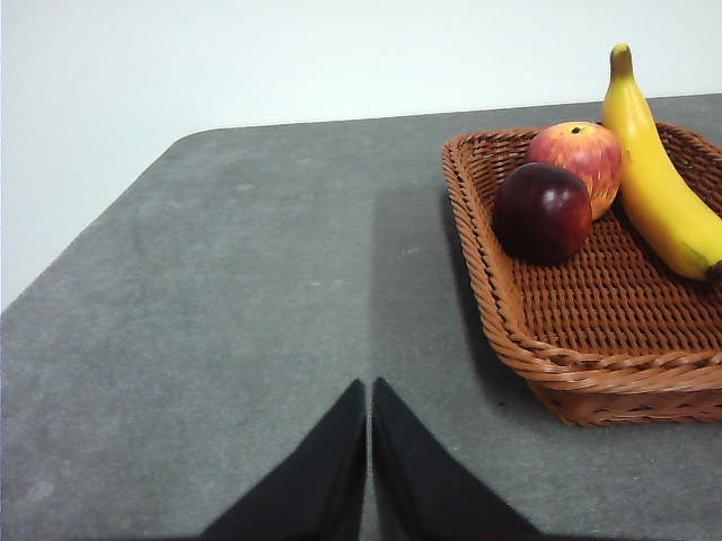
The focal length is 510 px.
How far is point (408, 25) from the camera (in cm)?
65.0
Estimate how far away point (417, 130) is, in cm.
65.7
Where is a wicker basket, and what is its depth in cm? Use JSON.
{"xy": [613, 338], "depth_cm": 28.1}
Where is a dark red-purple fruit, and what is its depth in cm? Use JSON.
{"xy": [543, 205], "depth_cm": 32.1}
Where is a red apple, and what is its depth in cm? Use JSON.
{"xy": [582, 147], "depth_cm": 35.7}
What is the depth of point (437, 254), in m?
0.392
